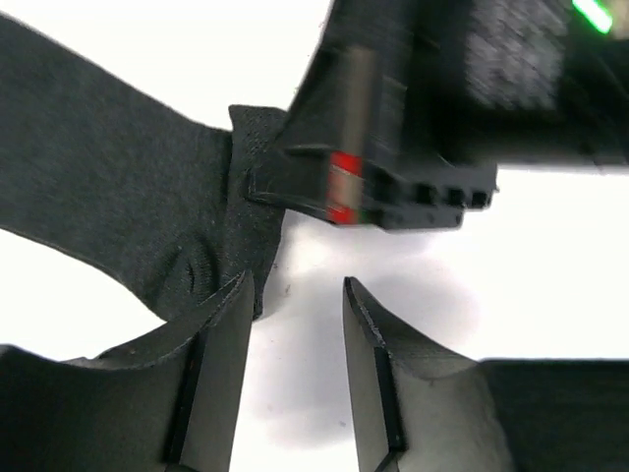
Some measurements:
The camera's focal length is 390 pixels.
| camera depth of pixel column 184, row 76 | 7.8 in |
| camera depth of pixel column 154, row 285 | 7.4 in |
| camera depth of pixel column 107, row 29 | 7.6 in |
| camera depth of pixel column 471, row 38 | 3.4 in |
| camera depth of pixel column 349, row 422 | 8.3 in |
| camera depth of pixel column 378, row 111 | 3.8 in |
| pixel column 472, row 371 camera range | 1.5 in |
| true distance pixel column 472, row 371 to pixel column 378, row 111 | 2.9 in |
